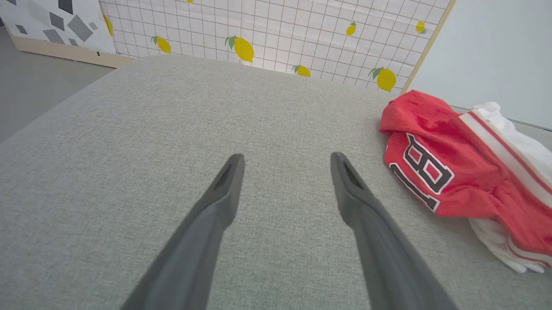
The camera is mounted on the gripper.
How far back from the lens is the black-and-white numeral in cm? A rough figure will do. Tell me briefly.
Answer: About 20 centimetres.
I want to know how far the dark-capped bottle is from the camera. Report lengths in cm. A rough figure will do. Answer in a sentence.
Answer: I don't see the dark-capped bottle anywhere in the frame.
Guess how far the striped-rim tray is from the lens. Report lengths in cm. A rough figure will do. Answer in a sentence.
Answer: I don't see any striped-rim tray in this image.
